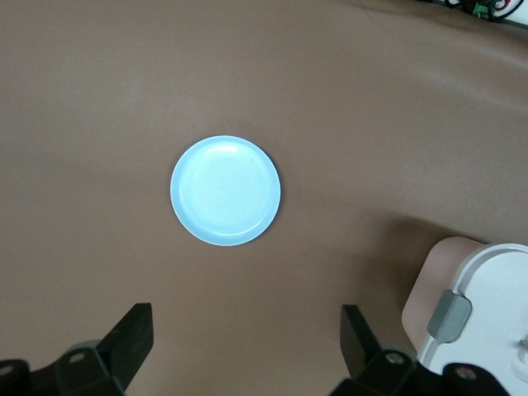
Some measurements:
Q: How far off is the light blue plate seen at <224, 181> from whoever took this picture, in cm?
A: About 54.4 cm.
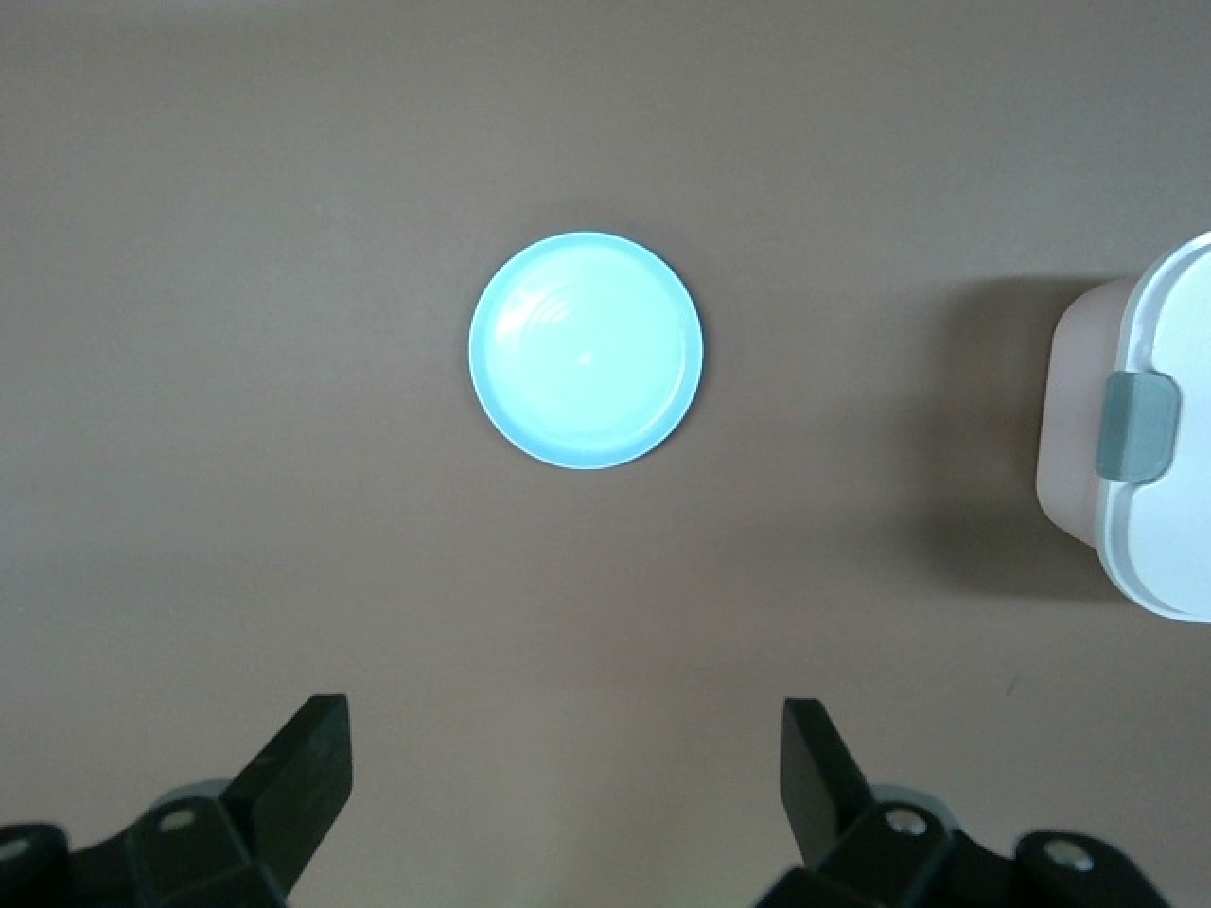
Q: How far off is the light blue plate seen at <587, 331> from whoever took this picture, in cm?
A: About 58.6 cm.
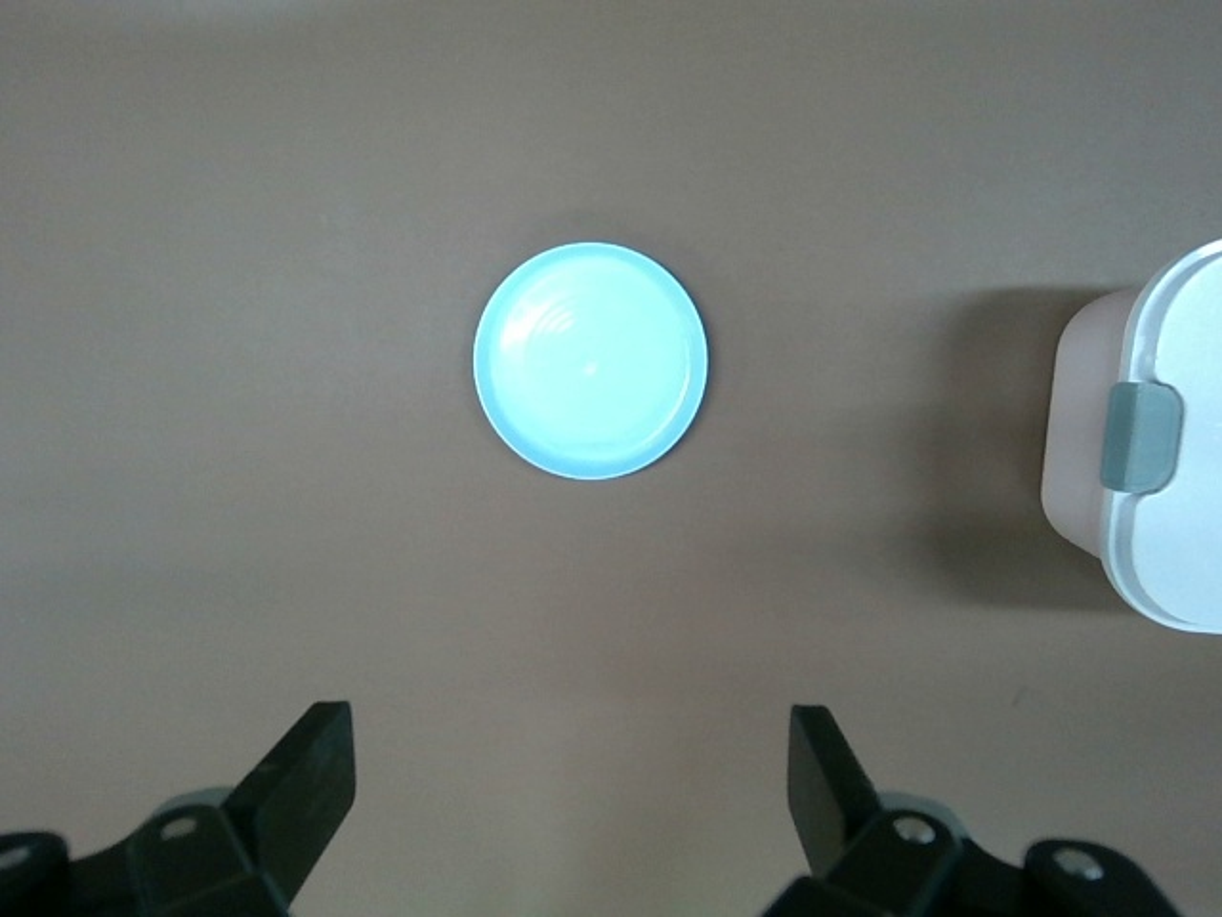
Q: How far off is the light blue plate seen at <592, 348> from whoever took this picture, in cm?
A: About 59.3 cm.
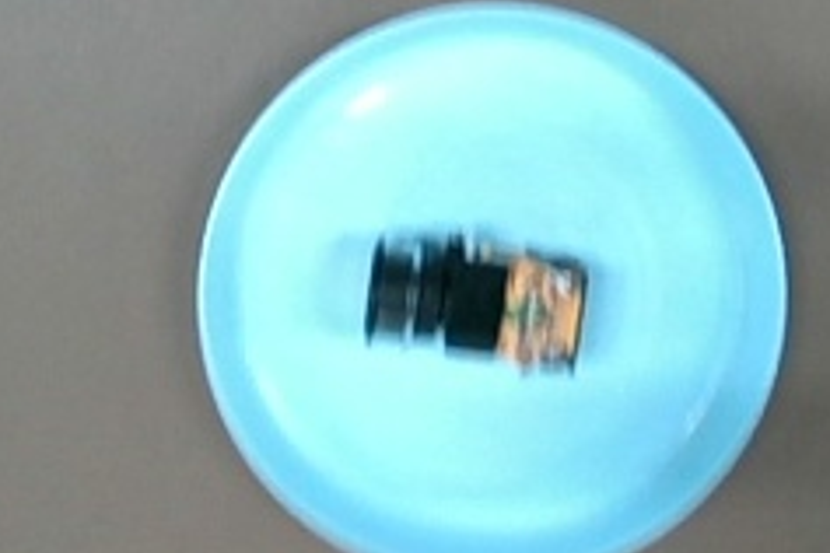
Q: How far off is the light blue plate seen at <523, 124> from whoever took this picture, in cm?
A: About 42.7 cm.
